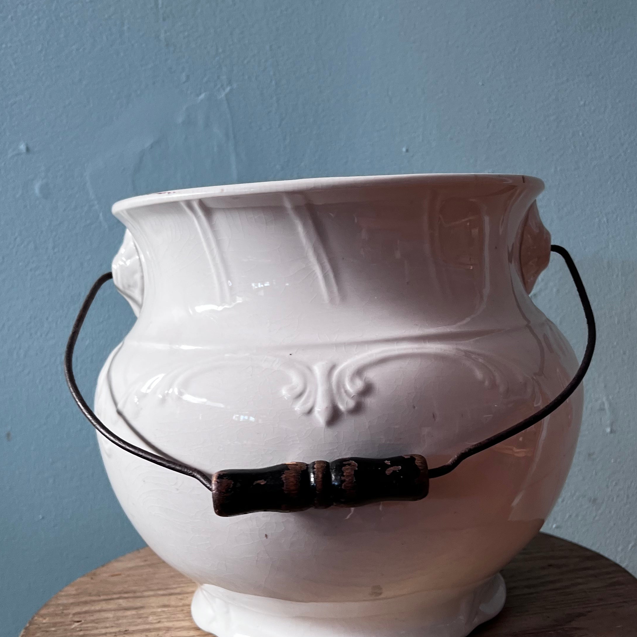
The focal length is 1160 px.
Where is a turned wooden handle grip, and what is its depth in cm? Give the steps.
Position in the image: (320, 484)
Edge pixels: (213, 494), (427, 475)
Apparent size = sqrt((427 - 213)**2 + (494 - 475)**2) = 215 px
Real size ~ 10.9 cm
Distance from the camera = focal length * real size / apparent size = 1160 * 10.9 / 215 = 58.8 cm
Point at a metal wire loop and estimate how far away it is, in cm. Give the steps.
Position in the image: (435, 471)
Edge pixels: (79, 407), (585, 372)
Apparent size = sqrt((585 - 79)**2 + (407 - 372)**2) = 507 px
Real size ~ 27.5 cm
Distance from the camera = focal length * real size / apparent size = 1160 * 27.5 / 507 = 62.9 cm
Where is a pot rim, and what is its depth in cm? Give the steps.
Position in the image: (335, 184)
Edge pixels: (115, 202), (542, 180)
Apparent size = sqrt((542 - 115)**2 + (202 - 180)**2) = 428 px
Real size ~ 22.6 cm
Distance from the camera = focal length * real size / apparent size = 1160 * 22.6 / 428 = 61.3 cm
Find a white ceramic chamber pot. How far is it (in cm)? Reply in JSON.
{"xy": [331, 388], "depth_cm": 61.1}
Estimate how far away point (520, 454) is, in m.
0.646
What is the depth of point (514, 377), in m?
0.647
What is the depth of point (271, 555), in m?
0.629
